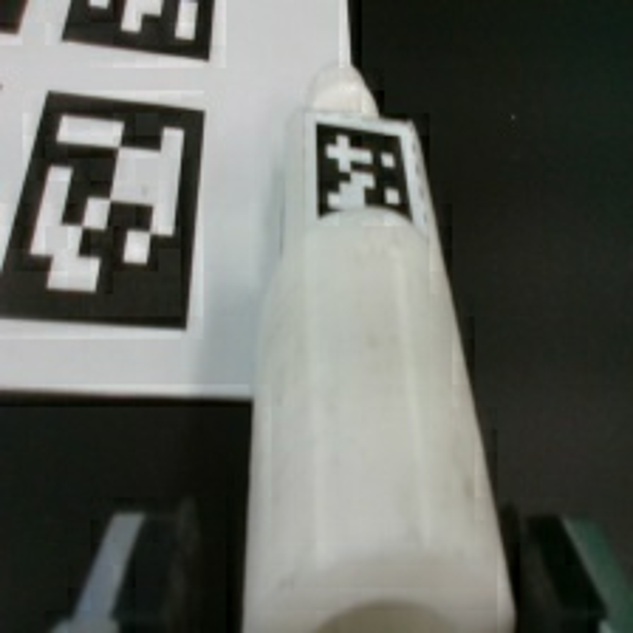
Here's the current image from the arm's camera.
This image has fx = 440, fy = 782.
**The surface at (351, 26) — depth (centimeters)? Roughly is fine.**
17

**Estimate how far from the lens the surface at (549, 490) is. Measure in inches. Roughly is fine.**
5

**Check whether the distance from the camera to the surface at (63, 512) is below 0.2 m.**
yes

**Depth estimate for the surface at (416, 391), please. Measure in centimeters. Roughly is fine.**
7

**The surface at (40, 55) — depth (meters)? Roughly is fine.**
0.14

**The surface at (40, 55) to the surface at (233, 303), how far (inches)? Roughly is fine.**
3

